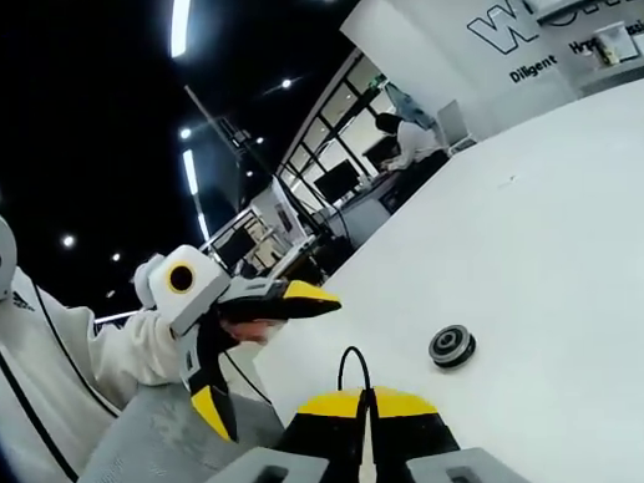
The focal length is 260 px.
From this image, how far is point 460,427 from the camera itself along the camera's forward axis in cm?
13.6

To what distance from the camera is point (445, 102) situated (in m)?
2.056

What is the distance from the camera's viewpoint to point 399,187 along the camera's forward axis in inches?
86.75

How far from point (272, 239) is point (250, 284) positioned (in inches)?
179.85

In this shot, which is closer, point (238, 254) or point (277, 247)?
point (238, 254)

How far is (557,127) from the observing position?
445mm

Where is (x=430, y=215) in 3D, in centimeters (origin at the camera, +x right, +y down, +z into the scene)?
(26.1, -6.5, 60.0)

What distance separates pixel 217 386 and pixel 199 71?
309.2 centimetres

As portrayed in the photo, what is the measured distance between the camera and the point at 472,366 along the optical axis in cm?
17.8

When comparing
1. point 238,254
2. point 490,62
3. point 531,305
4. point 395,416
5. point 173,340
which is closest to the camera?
point 395,416

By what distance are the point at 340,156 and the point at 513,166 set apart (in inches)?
174.50

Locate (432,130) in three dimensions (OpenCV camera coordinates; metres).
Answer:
(1.007, -1.084, 2.184)

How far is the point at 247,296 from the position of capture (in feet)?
0.769

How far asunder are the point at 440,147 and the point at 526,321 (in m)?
2.269

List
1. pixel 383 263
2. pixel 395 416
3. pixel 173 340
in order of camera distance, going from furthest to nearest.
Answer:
1. pixel 383 263
2. pixel 173 340
3. pixel 395 416

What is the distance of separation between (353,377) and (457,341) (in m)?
0.148

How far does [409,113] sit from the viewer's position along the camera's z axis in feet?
7.230

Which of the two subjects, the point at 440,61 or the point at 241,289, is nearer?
the point at 241,289

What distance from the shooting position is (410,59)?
2031 mm

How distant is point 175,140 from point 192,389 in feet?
11.354

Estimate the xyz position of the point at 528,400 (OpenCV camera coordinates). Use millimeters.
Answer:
(136, 106, 111)

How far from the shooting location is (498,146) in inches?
27.39

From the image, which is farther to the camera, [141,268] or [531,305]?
[141,268]
